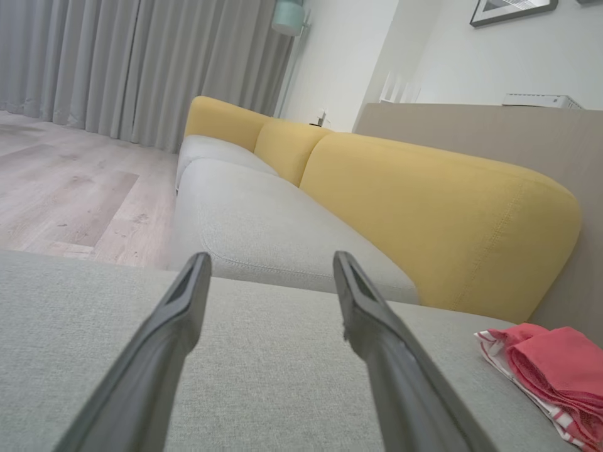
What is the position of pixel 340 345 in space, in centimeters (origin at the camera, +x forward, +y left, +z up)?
(32.9, -4.1, -12.9)

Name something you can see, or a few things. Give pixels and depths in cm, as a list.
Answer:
- garment [559, 365]: 35.5 cm

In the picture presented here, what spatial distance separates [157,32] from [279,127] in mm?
1889

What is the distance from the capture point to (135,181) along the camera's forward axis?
6.302ft

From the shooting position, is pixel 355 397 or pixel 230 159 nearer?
pixel 355 397

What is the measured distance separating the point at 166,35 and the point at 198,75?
1.498 feet

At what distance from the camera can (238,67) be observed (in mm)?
3311

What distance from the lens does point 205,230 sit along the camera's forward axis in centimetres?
64.8

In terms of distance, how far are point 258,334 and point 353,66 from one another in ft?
7.05

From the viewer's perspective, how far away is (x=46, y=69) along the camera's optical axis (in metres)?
2.67

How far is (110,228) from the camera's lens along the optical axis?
1193 mm

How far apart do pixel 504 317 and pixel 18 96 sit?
13.128 ft

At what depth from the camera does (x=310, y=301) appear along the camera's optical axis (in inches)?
16.80

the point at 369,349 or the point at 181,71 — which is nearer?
the point at 369,349

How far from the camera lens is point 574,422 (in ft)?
1.02

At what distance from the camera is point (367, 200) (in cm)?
112.2

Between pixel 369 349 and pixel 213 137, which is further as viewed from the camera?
pixel 213 137

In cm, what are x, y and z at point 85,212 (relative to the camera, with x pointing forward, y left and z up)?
(125.4, 95.2, 6.2)
